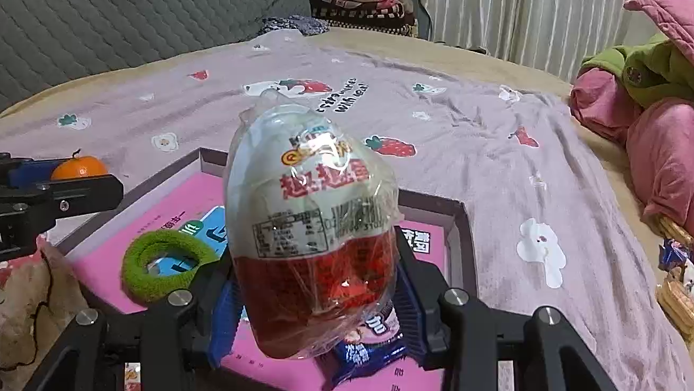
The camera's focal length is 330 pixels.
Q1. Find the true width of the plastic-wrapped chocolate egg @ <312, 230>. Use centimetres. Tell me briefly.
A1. The plastic-wrapped chocolate egg @ <312, 230> has a width of 5 cm.

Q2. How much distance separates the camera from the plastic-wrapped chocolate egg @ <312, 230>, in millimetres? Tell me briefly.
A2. Measured from the camera, the plastic-wrapped chocolate egg @ <312, 230> is 76 mm away.

